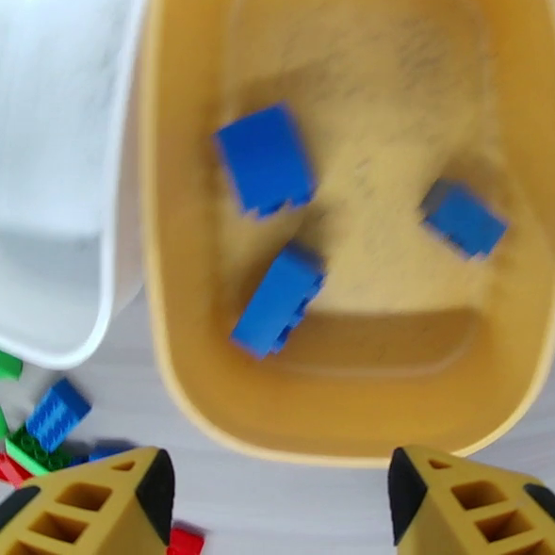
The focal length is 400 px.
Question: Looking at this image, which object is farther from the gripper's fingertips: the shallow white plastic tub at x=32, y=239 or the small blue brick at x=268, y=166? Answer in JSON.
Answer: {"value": "shallow white plastic tub"}

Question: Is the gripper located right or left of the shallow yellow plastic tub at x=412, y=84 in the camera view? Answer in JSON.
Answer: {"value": "left"}

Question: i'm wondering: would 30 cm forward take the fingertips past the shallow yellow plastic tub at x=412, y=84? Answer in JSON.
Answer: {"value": true}

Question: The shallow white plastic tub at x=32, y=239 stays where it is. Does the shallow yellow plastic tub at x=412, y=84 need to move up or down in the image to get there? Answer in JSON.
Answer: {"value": "down"}

